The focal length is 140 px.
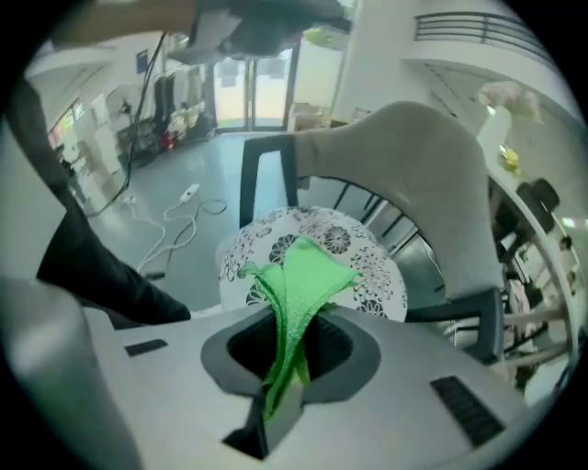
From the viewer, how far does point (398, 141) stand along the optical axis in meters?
0.249

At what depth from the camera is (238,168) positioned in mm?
1357

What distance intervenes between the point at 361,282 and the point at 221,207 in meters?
1.025

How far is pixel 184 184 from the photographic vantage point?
1.109 m

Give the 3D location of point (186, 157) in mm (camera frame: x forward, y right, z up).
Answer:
(1516, -1486, 1068)

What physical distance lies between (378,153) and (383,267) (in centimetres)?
27.6

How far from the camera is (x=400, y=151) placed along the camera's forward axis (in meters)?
0.258

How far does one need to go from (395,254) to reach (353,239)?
812mm

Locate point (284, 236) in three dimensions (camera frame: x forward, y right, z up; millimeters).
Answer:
(304, -19, -6)

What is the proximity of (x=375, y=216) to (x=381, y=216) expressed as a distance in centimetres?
3.7

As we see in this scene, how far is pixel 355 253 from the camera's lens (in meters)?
0.306

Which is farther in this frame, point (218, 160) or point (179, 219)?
point (218, 160)

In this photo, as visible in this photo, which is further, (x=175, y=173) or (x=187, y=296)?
(x=175, y=173)

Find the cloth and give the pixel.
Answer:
(299, 295)

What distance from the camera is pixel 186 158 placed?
150.1 centimetres

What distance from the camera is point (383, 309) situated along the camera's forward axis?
0.743 ft

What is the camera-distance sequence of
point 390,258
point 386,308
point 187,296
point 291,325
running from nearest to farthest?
point 291,325 < point 386,308 < point 390,258 < point 187,296

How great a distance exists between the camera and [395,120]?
0.751 feet
